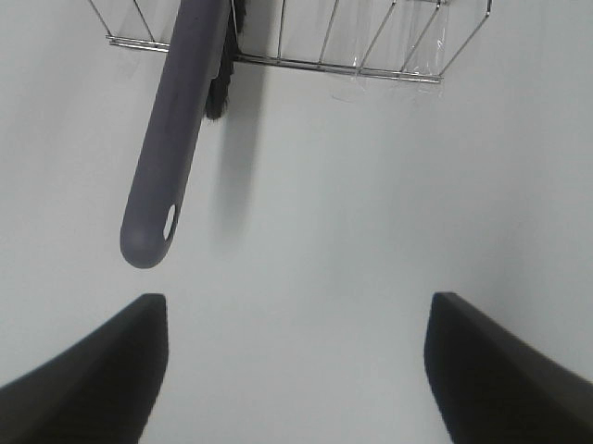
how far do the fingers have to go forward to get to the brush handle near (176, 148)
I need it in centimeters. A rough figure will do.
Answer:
17
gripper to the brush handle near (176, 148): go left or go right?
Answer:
left
